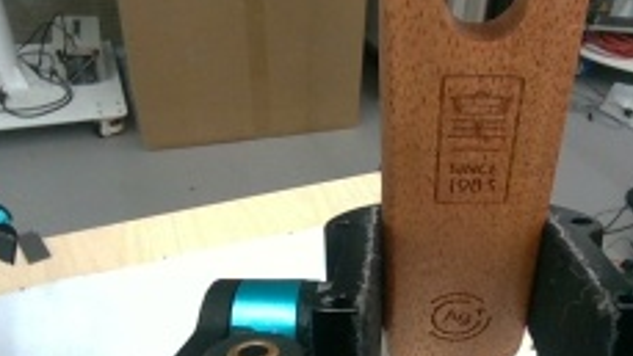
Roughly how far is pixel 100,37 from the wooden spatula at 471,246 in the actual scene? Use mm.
2649 mm.
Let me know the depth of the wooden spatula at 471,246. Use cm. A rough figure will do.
9 cm.
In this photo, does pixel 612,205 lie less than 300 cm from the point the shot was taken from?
Yes.
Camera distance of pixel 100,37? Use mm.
2535 mm.
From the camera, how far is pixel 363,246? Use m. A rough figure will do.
0.08 m.
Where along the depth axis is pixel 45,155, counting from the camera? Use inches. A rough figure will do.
80 in.
